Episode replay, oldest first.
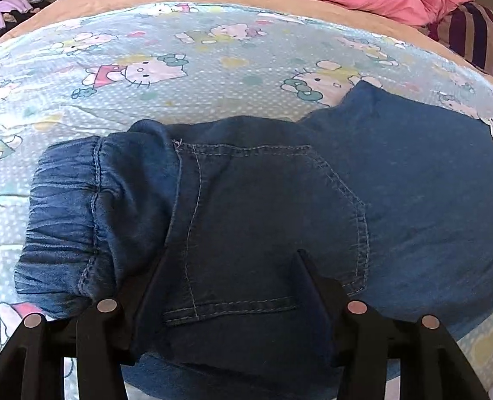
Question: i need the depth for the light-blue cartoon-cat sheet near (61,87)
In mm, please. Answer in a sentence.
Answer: The z-distance from the camera to the light-blue cartoon-cat sheet near (61,87) is 225 millimeters.

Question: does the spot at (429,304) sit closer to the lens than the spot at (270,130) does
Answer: yes

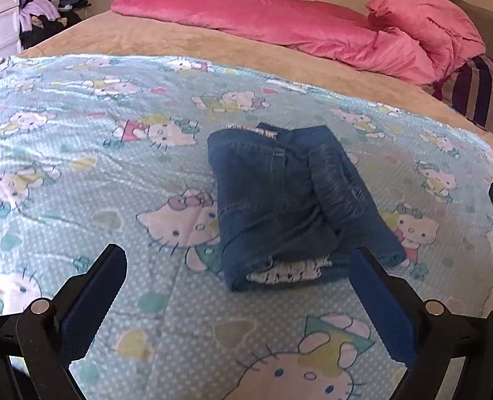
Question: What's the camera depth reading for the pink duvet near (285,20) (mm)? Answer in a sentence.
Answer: The range from the camera to the pink duvet near (285,20) is 801 millimeters.

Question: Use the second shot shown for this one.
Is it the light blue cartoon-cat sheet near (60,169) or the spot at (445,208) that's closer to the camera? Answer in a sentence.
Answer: Of the light blue cartoon-cat sheet near (60,169) and the spot at (445,208), the lower depth value goes to the light blue cartoon-cat sheet near (60,169).

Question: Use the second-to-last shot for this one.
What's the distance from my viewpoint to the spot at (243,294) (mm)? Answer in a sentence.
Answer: The distance from the camera to the spot at (243,294) is 111 millimeters.

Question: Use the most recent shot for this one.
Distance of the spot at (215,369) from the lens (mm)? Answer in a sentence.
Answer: From where the picture was taken, the spot at (215,369) is about 174 millimeters away.

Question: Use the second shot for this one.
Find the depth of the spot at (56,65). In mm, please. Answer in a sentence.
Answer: The estimated depth of the spot at (56,65) from the camera is 483 millimeters.

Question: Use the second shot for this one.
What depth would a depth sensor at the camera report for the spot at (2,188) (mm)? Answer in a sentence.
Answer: The range from the camera to the spot at (2,188) is 229 millimeters.

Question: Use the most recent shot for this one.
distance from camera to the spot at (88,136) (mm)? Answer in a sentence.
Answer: The camera is separated from the spot at (88,136) by 325 millimeters.

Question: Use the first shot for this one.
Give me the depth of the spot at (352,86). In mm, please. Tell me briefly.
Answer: The spot at (352,86) is at a depth of 268 millimeters.

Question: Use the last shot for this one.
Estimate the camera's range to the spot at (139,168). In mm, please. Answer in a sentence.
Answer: Looking through the camera, the spot at (139,168) is about 306 millimeters away.

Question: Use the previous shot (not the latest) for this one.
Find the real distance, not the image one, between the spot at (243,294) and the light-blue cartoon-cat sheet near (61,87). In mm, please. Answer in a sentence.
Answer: The actual distance between the spot at (243,294) and the light-blue cartoon-cat sheet near (61,87) is close to 288 millimeters.

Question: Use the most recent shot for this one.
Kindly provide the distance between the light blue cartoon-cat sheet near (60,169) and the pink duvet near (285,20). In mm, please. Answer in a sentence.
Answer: The segment joining the light blue cartoon-cat sheet near (60,169) and the pink duvet near (285,20) has a length of 862 millimeters.

